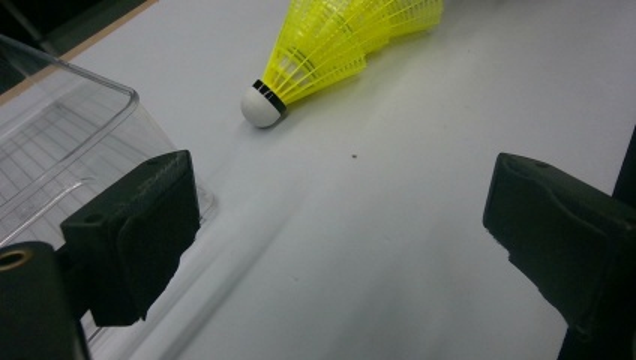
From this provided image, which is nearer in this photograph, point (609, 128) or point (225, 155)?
point (609, 128)

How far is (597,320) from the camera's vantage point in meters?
0.061

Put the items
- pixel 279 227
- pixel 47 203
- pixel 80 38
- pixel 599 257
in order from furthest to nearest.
pixel 80 38 → pixel 279 227 → pixel 47 203 → pixel 599 257

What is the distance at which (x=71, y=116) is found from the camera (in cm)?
29.2

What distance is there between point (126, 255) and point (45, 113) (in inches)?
13.36

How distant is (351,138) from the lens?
198mm

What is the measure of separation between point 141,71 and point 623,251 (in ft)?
1.208

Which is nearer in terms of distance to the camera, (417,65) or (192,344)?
(192,344)

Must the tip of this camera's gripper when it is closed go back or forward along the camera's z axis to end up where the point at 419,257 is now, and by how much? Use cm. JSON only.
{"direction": "forward", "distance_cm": 3.2}

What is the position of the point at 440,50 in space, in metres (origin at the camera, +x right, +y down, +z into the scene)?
(0.088, -0.092, 0.231)

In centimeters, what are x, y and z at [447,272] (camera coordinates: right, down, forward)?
(5.6, 4.0, 13.8)

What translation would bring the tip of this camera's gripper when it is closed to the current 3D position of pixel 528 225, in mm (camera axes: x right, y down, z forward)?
(40, 4, -36)

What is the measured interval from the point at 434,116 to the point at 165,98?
0.719ft

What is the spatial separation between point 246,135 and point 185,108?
0.074 metres

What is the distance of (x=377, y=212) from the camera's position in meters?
0.163

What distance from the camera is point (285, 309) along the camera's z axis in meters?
0.144

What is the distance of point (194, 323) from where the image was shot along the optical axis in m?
0.150

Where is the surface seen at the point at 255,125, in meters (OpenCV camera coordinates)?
(-0.041, -0.036, 0.218)

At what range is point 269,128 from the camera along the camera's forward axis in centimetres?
22.2

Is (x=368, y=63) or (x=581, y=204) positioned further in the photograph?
(x=368, y=63)

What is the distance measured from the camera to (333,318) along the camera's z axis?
0.137 m

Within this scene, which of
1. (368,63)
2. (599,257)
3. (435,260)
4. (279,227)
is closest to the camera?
(599,257)

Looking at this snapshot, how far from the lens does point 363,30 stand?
0.209 metres

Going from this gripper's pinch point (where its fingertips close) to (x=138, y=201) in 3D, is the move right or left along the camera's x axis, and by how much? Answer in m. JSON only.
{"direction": "left", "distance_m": 0.049}

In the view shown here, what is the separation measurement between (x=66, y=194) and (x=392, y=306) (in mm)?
134

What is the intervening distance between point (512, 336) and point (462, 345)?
18 millimetres

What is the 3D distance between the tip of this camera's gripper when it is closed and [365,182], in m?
0.066
